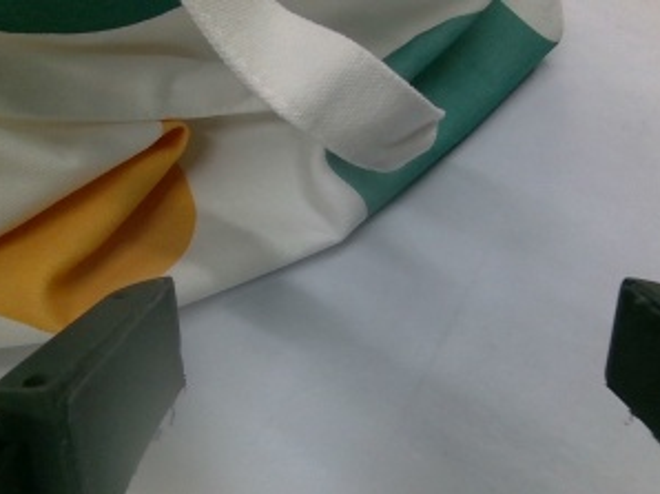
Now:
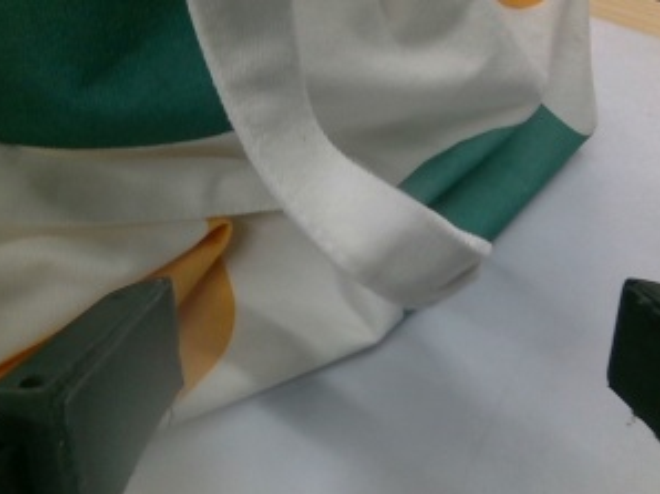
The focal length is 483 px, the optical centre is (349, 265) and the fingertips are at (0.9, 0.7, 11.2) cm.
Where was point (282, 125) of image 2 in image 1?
out of view
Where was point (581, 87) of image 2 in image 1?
out of view
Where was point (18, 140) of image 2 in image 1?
out of view
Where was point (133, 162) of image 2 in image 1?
[78, 55]
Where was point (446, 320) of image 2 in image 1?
[411, 219]
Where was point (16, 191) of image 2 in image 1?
out of view
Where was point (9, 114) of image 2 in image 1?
out of view
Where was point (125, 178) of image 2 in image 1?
[69, 70]
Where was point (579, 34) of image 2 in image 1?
out of view
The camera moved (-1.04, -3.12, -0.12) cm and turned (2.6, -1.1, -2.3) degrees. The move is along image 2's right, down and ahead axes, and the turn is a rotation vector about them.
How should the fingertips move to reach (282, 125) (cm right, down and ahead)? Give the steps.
Match in image 1: out of view, so can't triangulate
Depth ≈ 11.0 cm
Right of the camera = (x − centre x) × depth / focal length = (282 − 349) × 11.0 / 483 = -1.5 cm
Down from the camera = (y − centre y) × depth / focal length = (125 − 265) × 11.0 / 483 = -3.2 cm
From the fingertips = (right, down, depth) − fingertips = (-1.5, -3.2, 11.0) − (0.9, 0.7, 11.2) = (-2.4, -3.9, -0.2) cm
Between the fingers? no
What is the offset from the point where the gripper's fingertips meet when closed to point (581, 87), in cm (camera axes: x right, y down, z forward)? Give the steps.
Match in image 1: out of view, so can't triangulate
Depth ≈ 23.2 cm
Right of the camera = (x − centre x) × depth / focal length = (581 − 349) × 23.2 / 483 = 11.1 cm
Down from the camera = (y − centre y) × depth / focal length = (87 − 265) × 23.2 / 483 = -8.5 cm
From the fingertips = (right, down, depth) − fingertips = (11.1, -8.5, 23.2) − (0.9, 0.7, 11.2) = (10.2, -9.2, 12.0) cm
Between the fingers? no
